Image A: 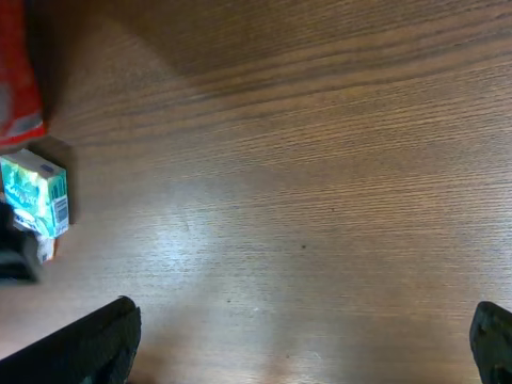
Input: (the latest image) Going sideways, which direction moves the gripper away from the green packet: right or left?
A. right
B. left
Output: A.
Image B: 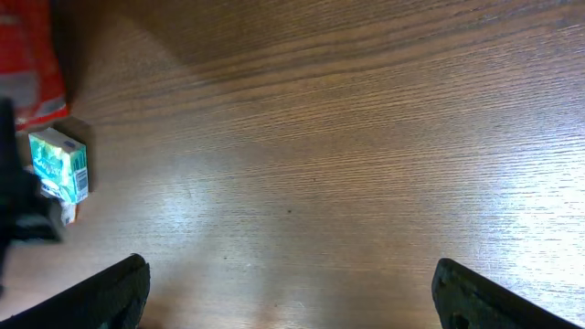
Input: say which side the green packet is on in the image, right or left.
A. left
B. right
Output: A.
